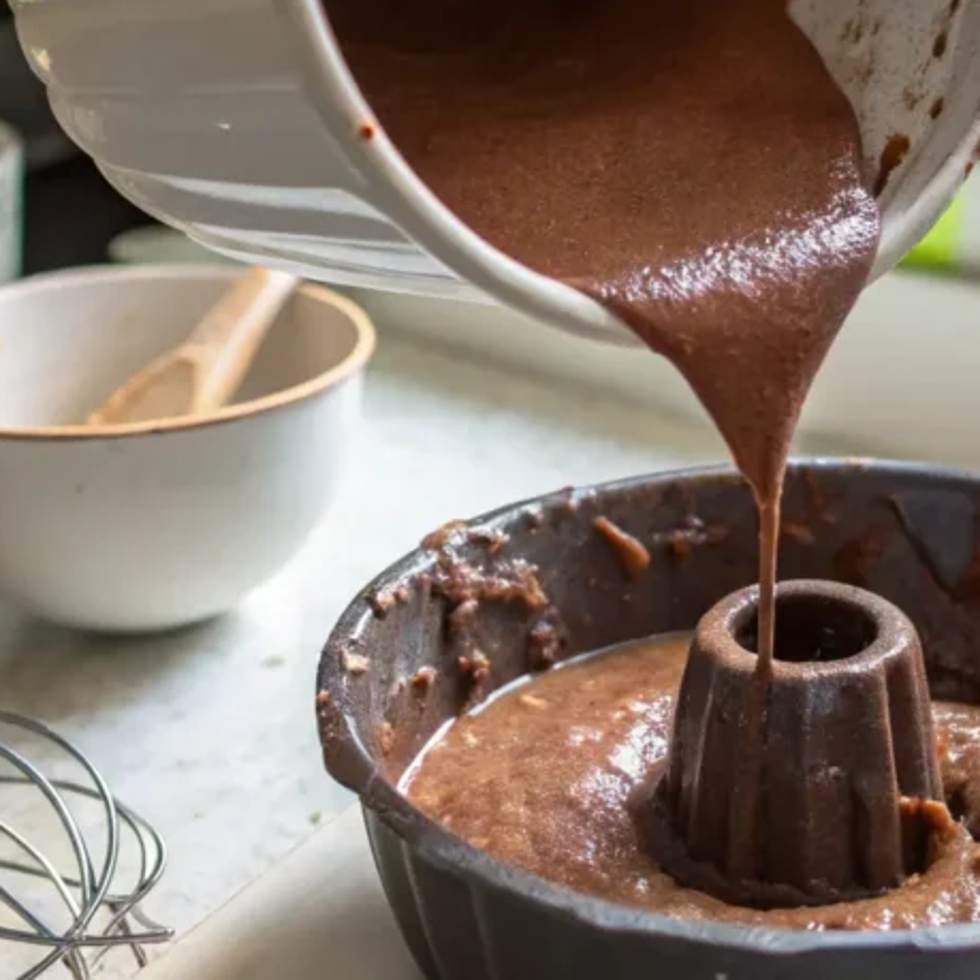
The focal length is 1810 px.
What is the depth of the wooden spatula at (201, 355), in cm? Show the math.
Edges: (123, 427), (289, 274)
True size ≈ 11.0 cm
Apparent size = √((289 - 123)² + (427 - 274)²) = 226 px
Depth = focal length × true size / apparent size = 1810 × 11.0 / 226 = 88.1 cm
